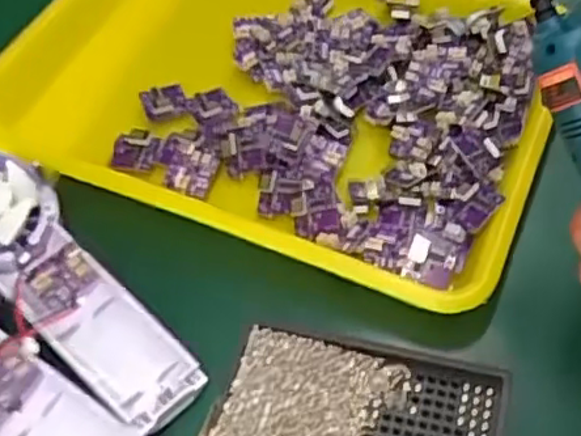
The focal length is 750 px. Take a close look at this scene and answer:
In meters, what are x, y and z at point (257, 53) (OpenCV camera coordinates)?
(-0.021, -0.107, 0.495)

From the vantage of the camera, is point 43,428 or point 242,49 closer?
point 43,428

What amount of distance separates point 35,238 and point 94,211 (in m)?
0.035

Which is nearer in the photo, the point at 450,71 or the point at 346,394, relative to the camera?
the point at 346,394

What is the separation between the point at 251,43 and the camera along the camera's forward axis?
49.6cm

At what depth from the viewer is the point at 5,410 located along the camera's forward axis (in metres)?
0.375

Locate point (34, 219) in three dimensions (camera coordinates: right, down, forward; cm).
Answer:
(-13.5, 0.0, 42.4)

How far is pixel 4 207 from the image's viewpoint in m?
0.400

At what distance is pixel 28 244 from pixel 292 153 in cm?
14.9

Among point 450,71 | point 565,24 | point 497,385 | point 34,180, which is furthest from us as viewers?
point 450,71

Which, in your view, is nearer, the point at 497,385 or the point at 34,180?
the point at 497,385

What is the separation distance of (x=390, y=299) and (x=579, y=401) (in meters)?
0.143

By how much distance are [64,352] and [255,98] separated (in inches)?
7.92

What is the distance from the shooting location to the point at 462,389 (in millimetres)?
368

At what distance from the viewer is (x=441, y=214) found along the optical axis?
424mm

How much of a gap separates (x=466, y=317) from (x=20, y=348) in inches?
8.54

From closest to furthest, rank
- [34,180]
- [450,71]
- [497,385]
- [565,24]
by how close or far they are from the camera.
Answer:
1. [565,24]
2. [497,385]
3. [34,180]
4. [450,71]

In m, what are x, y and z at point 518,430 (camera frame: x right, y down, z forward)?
(0.136, 0.127, 0.439)

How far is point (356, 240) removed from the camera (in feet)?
1.371

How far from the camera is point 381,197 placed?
1.428ft

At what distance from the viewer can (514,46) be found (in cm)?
48.5

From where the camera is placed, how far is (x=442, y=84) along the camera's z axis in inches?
18.29

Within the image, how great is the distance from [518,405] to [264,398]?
165 mm
